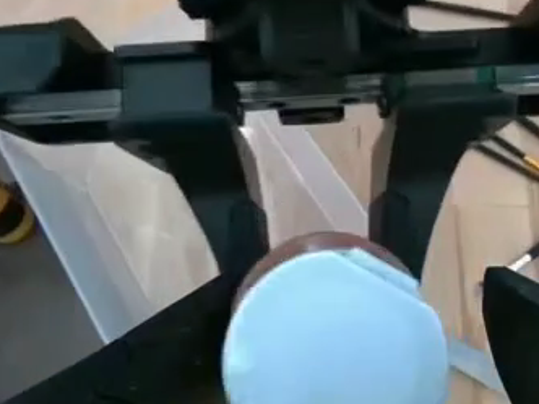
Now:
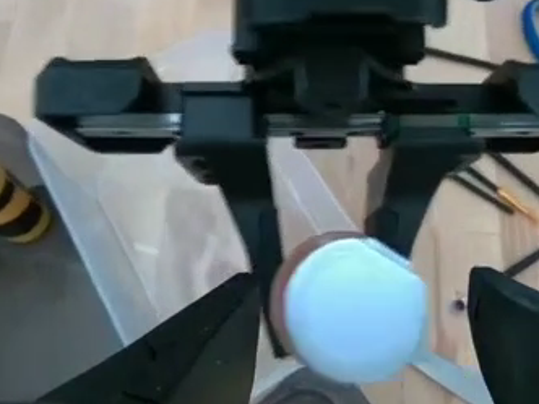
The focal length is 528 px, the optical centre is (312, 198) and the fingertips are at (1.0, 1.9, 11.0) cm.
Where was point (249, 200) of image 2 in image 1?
[214, 193]
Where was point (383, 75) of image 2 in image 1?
[379, 20]
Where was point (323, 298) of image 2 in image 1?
[287, 328]
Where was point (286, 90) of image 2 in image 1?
[252, 46]
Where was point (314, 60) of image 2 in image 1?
[282, 3]
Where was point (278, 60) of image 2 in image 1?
[242, 10]
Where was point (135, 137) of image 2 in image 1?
[79, 121]
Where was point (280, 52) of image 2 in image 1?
out of view
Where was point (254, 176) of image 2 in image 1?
[218, 162]
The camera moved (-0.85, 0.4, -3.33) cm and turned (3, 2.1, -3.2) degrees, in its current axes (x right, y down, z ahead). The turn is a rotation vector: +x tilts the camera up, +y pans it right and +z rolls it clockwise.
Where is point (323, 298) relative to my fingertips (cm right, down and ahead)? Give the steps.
Match in image 1: (287, 328)
Lens distortion: small
Corrected for the turn = (287, 328) rotated by (-3, -2.1, 3.2) degrees = (259, 356)
Parallax in x = 259 - 323 = -64 px
Pixels from centre = 259 - 312 = -53 px
Depth = (focal length × move right - pixels from centre × move ahead) / parallax = (528 × (-0.85) - (-53) × (-3.33)) / (-64) = (-448.8 - 176.49) / (-64) = -625.29 / (-64) = 9.8 cm
Right of the camera = (x - centre x) × depth / focal length = (323 - 312) × 9.8 / 528 = 0.2 cm
Down from the camera = (y - centre y) × depth / focal length = (298 - 198) × 9.8 / 528 = 1.9 cm
Offset = (right, down, depth) - fingertips = (0.2, 1.9, 9.8) - (1.0, 1.9, 11.0) = (-0.8, 0.0, -1.2) cm
If I closed now, would that point be between the fingertips? yes
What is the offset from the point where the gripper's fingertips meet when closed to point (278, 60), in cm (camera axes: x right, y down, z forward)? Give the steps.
Match in image 1: (242, 10)
Lens distortion: small
Corrected for the turn = (242, 10) rotated by (-3, -2.1, 3.2) degrees = (233, 36)
Parallax in x = 233 - 278 = -45 px
Pixels from centre = 233 - 312 = -79 px
Depth = (focal length × move right - pixels from centre × move ahead) / parallax = (528 × (-0.85) - (-79) × (-3.33)) / (-45) = (-448.8 - 263.07) / (-45) = -711.87 / (-45) = 15.8 cm
Right of the camera = (x - centre x) × depth / focal length = (278 - 312) × 15.8 / 528 = -1.0 cm
Down from the camera = (y - centre y) × depth / focal length = (60 - 198) × 15.8 / 528 = -4.1 cm
Offset = (right, down, depth) - fingertips = (-1.0, -4.1, 15.8) - (1.0, 1.9, 11.0) = (-2.0, -6.0, 4.8) cm
If I closed now, would that point be between the fingertips? no
